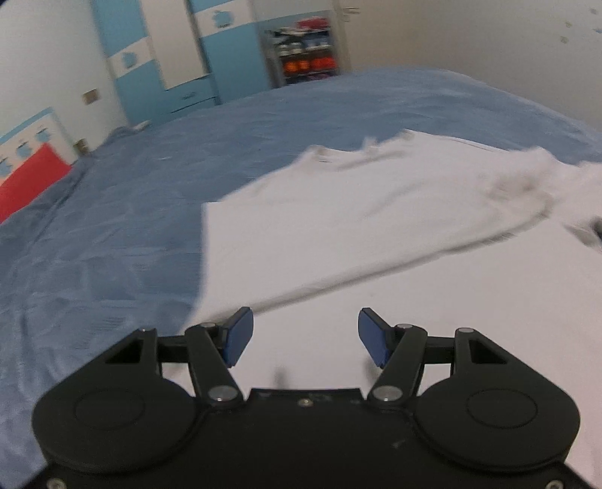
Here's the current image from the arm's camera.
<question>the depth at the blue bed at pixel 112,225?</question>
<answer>39.5 cm</answer>
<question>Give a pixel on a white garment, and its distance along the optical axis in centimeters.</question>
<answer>376,233, 25.8 cm</answer>
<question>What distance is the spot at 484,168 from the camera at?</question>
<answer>30.4 cm</answer>
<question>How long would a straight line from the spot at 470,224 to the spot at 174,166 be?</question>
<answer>52.3 cm</answer>
